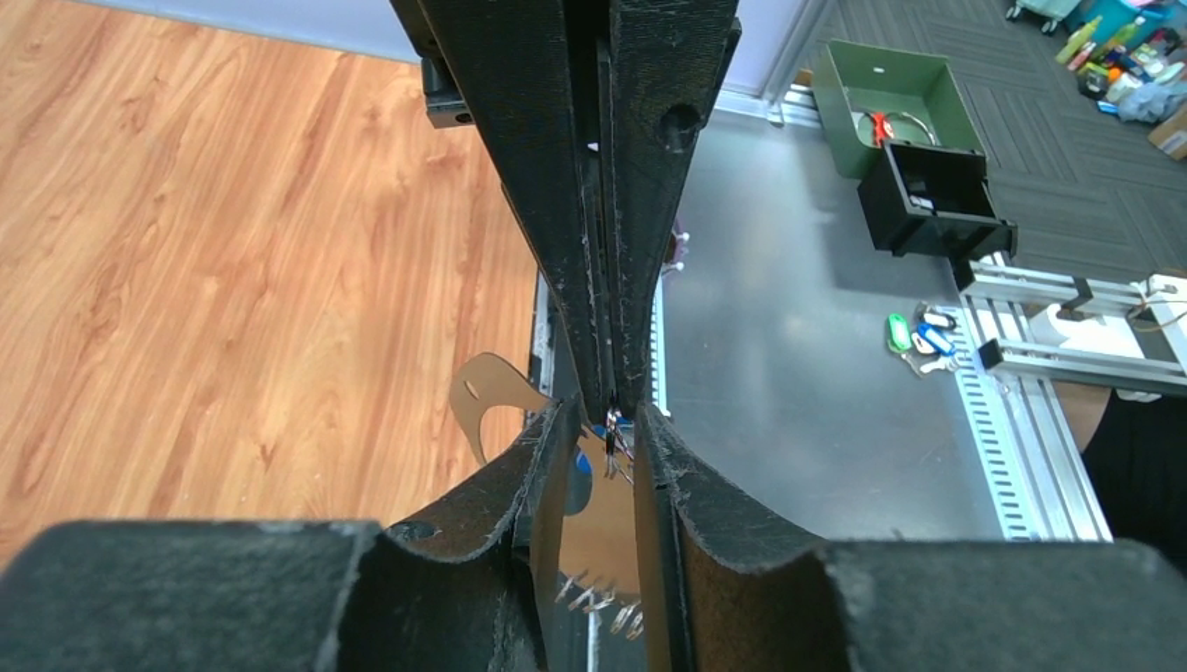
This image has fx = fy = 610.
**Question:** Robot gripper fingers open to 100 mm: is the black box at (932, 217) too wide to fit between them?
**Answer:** Yes

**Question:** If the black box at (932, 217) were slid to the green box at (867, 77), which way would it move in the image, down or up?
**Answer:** Up

